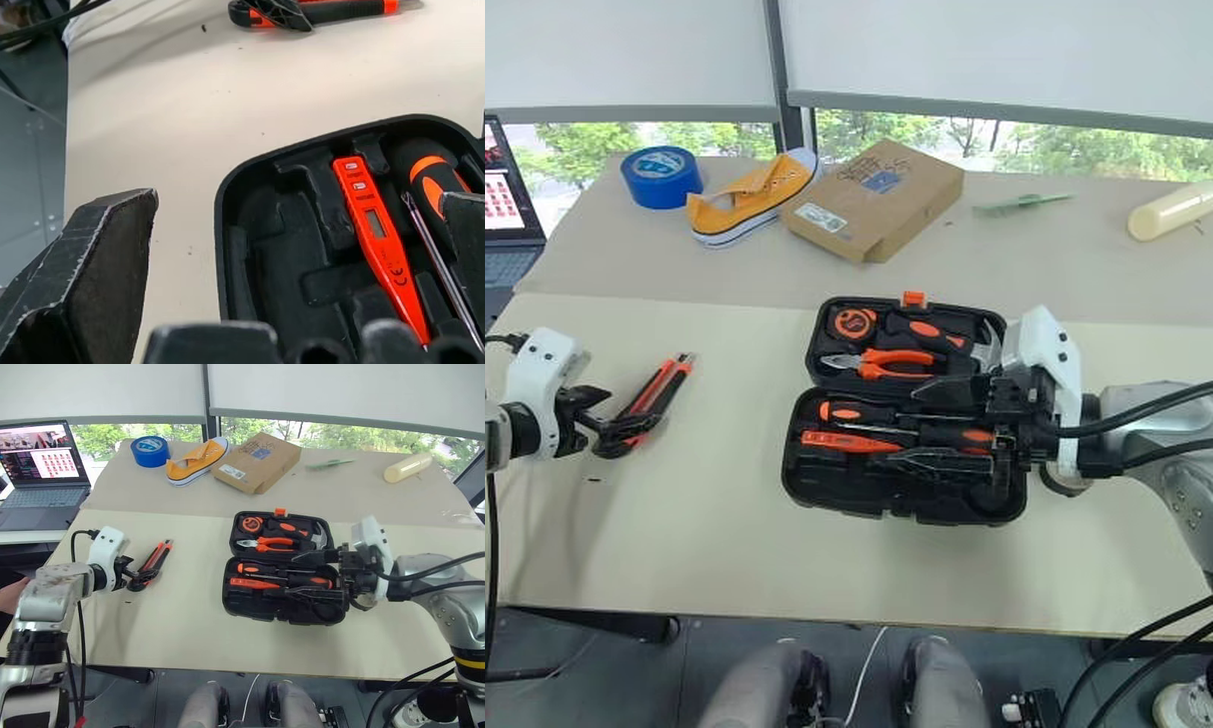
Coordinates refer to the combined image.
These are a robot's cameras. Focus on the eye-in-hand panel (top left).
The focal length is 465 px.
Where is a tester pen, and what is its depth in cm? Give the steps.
Pixel: (378, 240)
Edge pixels: (364, 257), (402, 243)
Span in pixels = √((402 - 364)² + (257 - 243)²) = 40 px
Actual span ≈ 1.8 cm
Distance = focal length · actual span / span in pixels = 465 · 1.8 / 40 = 20.9 cm
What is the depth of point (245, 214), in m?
0.248
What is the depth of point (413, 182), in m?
0.234
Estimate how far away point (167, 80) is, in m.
0.355
